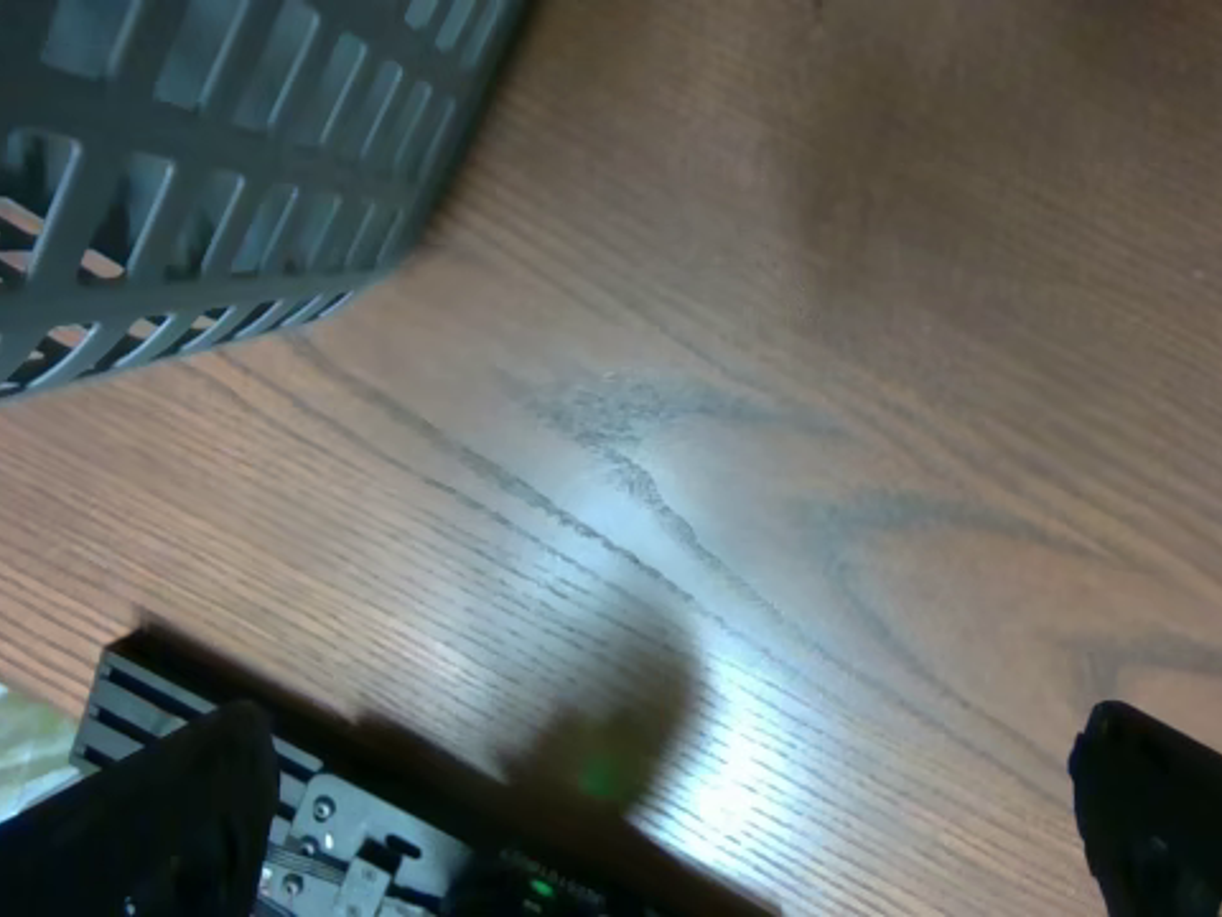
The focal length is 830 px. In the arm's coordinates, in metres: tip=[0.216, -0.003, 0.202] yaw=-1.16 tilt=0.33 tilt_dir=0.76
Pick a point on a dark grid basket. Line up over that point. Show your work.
Dark grid basket: pixel (146, 169)
Going straight down, the gripper lands at: (729, 463)
Error right in the picture ≈ -0.103 m
Error up in the picture ≈ 0.079 m
Picture right, in the arm's axes = (cos(yaw), sin(yaw)) = (cos(-1.16), sin(-1.16)) = (0.399, -0.917)
Picture up, in the arm's axes = (-sin(yaw), cos(yaw)) = (0.917, 0.399)
Move = error right · picture right + error up · picture up = -0.103 · (0.399, -0.917) + 0.079 · (0.917, 0.399) = (0.031, 0.126) m
Target = tip + move = (0.216, -0.003) + (0.031, 0.126) = (0.247, 0.123) m
Distance to move = √(0.031² + 0.126²) = 0.130 m
Lined up before the move (within 0.02 m)? 0.130 ≥ 0.02, so no
